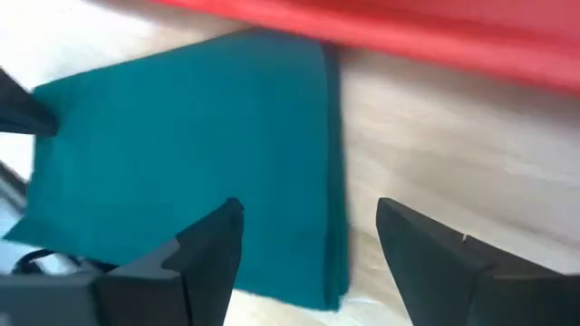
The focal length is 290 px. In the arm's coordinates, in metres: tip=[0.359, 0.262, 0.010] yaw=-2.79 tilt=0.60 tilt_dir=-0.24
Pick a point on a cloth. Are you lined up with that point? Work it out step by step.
Cloth: at (200, 123)
Spot straight below the gripper: (334, 204)
Error right in the picture ~ -0.074 m
Error up in the picture ~ 0.038 m
Picture right, in the arm's axes = (cos(yaw), sin(yaw)) = (cos(-2.79), sin(-2.79)) = (-0.939, -0.344)
Picture up, in the arm's axes = (-sin(yaw), cos(yaw)) = (0.344, -0.939)
Move = error right * picture right + error up * picture up = -0.074 * (-0.939, -0.344) + 0.038 * (0.344, -0.939) = (0.083, -0.010) m
Target = tip + move = (0.359, 0.262) + (0.083, -0.010) = (0.442, 0.252) m
Distance to move = sqrt(0.083**2 + (-0.010)**2) = 0.084 m
Lined up (within 0.02 m)? 0.084 >= 0.02, so no
